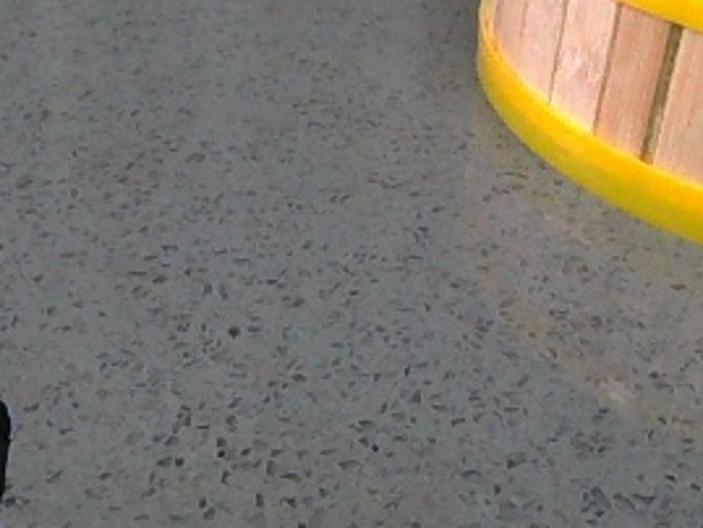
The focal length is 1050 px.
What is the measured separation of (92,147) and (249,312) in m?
0.083

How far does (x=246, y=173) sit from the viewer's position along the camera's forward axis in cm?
26.9

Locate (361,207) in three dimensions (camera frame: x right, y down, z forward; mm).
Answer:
(3, -14, 259)

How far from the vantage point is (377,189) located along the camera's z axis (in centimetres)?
26.6

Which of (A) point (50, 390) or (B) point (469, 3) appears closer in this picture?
(A) point (50, 390)

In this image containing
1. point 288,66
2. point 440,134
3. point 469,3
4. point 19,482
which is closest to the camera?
point 19,482

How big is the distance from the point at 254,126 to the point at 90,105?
0.049m

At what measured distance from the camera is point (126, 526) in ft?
0.583

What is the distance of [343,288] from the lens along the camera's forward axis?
0.232 m

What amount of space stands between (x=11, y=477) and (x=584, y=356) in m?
0.114

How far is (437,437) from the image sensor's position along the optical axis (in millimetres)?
197

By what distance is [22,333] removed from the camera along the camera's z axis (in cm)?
21.4

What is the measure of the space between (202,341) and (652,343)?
0.094m

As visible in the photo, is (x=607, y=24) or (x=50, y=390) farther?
(x=607, y=24)

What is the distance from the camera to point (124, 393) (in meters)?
0.202

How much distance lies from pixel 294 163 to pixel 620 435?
0.382 feet

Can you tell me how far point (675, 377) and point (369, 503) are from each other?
2.83 inches

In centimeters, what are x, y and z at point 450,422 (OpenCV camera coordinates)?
(1.9, 3.0, 20.0)

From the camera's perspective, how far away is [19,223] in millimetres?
246

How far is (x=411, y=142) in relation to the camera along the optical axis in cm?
28.8

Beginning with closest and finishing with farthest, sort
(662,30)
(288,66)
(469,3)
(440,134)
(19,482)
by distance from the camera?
(19,482) → (662,30) → (440,134) → (288,66) → (469,3)

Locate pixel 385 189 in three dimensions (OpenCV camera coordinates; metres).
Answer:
(0.009, -0.019, 0.266)

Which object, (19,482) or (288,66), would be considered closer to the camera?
(19,482)
